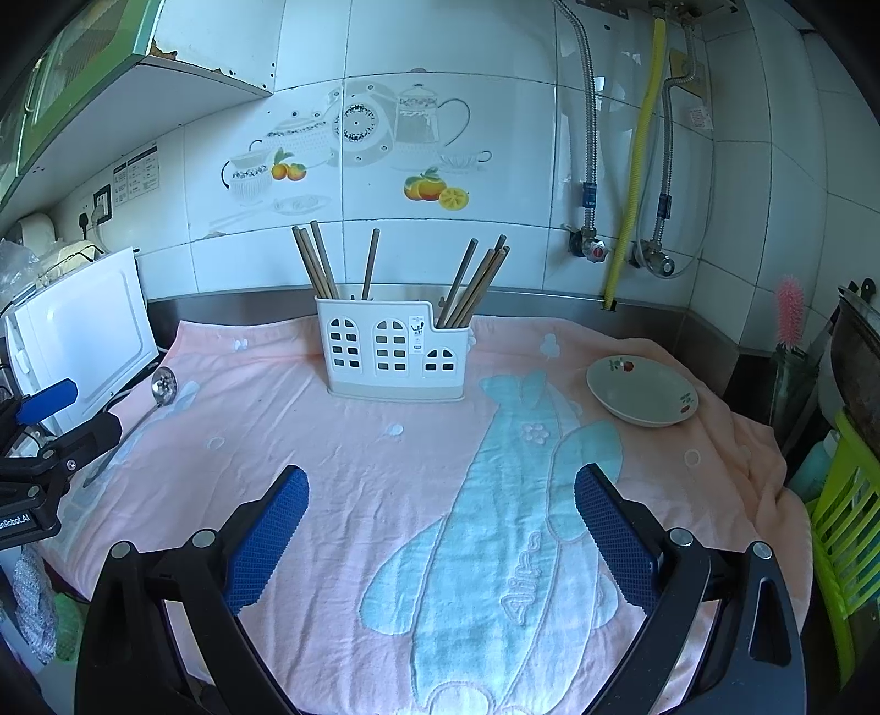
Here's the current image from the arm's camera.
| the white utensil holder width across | 18.8 cm |
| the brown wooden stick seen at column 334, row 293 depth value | 38.6 cm |
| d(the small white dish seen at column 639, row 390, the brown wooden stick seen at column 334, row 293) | 46.8 cm |
